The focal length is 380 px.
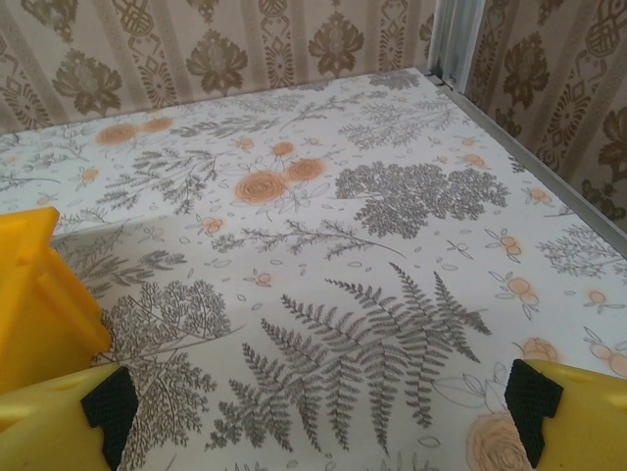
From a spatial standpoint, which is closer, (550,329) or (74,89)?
(550,329)

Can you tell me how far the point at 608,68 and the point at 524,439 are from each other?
0.330 m

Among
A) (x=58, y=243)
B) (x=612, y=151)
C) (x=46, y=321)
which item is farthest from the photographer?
(x=612, y=151)

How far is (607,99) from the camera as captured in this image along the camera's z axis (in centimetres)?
30.4

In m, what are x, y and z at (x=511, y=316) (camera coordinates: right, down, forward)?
(0.111, 0.046, 0.216)

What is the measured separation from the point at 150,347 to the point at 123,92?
0.331 metres

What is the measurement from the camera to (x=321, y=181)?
312 millimetres

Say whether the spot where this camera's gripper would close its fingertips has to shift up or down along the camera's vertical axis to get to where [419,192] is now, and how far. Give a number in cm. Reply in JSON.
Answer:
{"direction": "up", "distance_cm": 6.8}

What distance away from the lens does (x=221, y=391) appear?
195 millimetres

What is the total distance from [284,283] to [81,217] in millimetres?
176

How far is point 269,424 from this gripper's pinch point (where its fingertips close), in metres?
0.107

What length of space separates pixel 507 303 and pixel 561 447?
0.161m

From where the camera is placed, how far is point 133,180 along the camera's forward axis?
0.325 metres

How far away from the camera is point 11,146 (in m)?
0.374

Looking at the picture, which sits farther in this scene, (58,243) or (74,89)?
(74,89)

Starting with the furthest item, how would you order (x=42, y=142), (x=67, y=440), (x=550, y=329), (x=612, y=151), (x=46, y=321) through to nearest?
(x=42, y=142)
(x=612, y=151)
(x=550, y=329)
(x=46, y=321)
(x=67, y=440)

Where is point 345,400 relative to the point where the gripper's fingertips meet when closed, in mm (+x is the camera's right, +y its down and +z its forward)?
(13, 46, 95)

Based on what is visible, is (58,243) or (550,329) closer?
(550,329)

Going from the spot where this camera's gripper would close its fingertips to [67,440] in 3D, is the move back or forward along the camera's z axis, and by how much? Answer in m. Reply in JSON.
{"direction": "back", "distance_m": 0.023}

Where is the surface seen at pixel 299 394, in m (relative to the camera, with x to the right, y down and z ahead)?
(-0.009, 0.080, 0.191)

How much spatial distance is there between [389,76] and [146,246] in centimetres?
32.9

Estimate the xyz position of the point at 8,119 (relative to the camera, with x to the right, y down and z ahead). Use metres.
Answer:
(-0.337, -0.127, 0.414)

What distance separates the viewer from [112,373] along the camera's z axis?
8.5cm

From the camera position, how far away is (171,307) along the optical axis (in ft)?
0.762

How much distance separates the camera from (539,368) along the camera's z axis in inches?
3.27

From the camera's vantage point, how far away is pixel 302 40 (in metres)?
0.437

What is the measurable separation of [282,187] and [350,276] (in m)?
0.104
